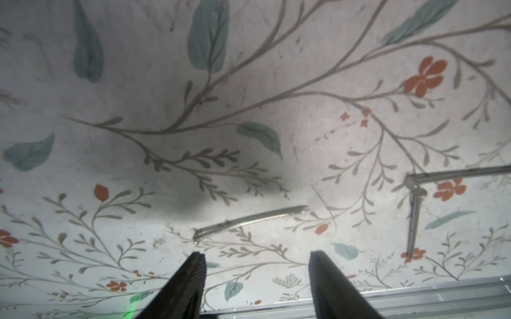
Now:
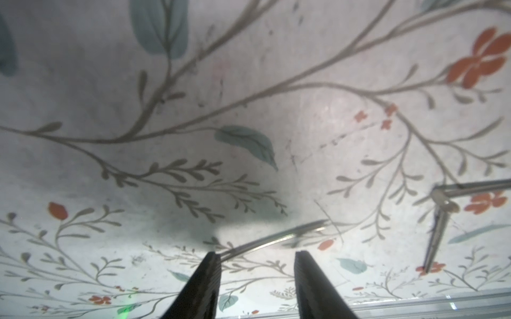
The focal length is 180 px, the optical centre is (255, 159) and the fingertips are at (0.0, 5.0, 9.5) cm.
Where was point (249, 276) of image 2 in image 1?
[255, 261]
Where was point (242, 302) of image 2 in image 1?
[246, 290]
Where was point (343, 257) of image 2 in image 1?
[337, 242]
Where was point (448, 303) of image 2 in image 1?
[434, 294]
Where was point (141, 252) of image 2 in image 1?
[163, 233]
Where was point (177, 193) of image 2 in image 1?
[201, 177]
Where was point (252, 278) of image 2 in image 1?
[257, 264]
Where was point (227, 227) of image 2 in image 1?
[239, 210]
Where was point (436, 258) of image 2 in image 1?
[416, 243]
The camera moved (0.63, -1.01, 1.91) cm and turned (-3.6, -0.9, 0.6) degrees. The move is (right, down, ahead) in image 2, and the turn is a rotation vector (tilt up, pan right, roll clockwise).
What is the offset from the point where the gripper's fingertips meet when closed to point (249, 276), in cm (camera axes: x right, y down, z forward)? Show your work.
In image 1: (255, 261)
Lens distortion: small
Corrected for the turn = (255, 261) rotated by (3.6, 0.9, -0.6) degrees = (259, 247)
Disparity in y = 247 - 276 = -29 px
Pixels from centre = 247 - 159 = 88 px
Depth = (focal length * move down - pixels from centre * move ahead) / disparity = (180 * (-1.01) - 88 * 1.91) / (-29) = (-181.8 - 168.08) / (-29) = -349.88 / (-29) = 12.1 cm
Right of the camera ≈ -0.4 cm
Down from the camera ≈ 7.4 cm
Offset = (right, down, depth) - fingertips = (-0.4, 7.4, 12.1) - (0.0, 5.0, 9.5) = (-0.4, 2.4, 2.6) cm
Between the fingers? no
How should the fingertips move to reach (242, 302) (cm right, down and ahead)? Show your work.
In image 1: (246, 290)
Lens distortion: small
Corrected for the turn = (246, 290) rotated by (3.6, 0.9, -0.6) degrees = (250, 273)
Disparity in y = 273 - 302 = -29 px
Pixels from centre = 273 - 159 = 114 px
Depth = (focal length * move down - pixels from centre * move ahead) / disparity = (180 * (-1.01) - 114 * 1.91) / (-29) = (-181.8 - 217.74) / (-29) = -399.54 / (-29) = 13.8 cm
Right of the camera ≈ -1.0 cm
Down from the camera ≈ 10.3 cm
Offset = (right, down, depth) - fingertips = (-1.0, 10.3, 13.8) - (0.0, 5.0, 9.5) = (-1.0, 5.3, 4.3) cm
Between the fingers? no
